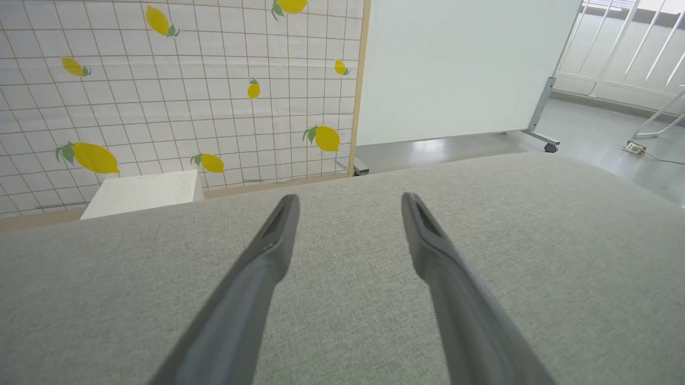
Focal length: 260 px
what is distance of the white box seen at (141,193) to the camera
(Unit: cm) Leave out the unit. 60.8
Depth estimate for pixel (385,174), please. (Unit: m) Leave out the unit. 0.347
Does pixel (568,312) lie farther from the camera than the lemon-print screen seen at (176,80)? No.
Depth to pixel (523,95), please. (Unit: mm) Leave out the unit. 1315
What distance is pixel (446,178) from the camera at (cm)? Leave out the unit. 33.8
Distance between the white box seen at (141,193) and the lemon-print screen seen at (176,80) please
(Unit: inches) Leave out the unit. 10.9
